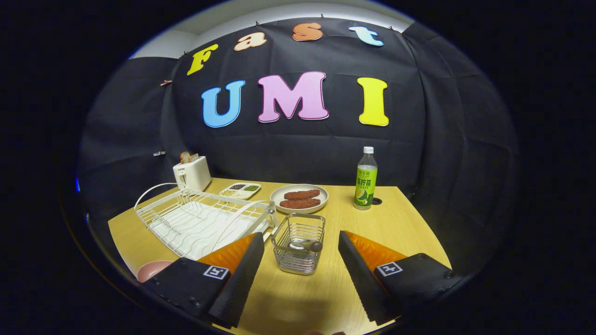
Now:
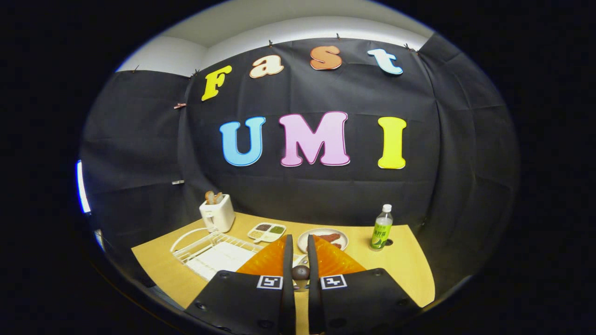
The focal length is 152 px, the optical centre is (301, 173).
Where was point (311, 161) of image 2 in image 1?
[288, 115]
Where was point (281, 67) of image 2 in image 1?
[264, 40]
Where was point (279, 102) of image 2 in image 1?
[259, 67]
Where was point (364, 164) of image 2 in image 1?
[344, 119]
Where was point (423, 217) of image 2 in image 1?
[413, 185]
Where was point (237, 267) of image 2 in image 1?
[201, 227]
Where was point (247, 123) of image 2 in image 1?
[227, 87]
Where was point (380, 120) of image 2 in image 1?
[359, 79]
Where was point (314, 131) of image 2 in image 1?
[291, 88]
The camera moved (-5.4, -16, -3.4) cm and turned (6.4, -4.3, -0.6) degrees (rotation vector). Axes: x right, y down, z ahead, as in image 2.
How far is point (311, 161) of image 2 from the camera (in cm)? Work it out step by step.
In image 1: (288, 115)
Lens distortion: too large to triangulate
Depth by eye ≈ 75.1 cm
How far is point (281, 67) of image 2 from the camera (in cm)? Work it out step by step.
In image 1: (264, 40)
Lens distortion: too large to triangulate
Depth by eye ≈ 68.8 cm
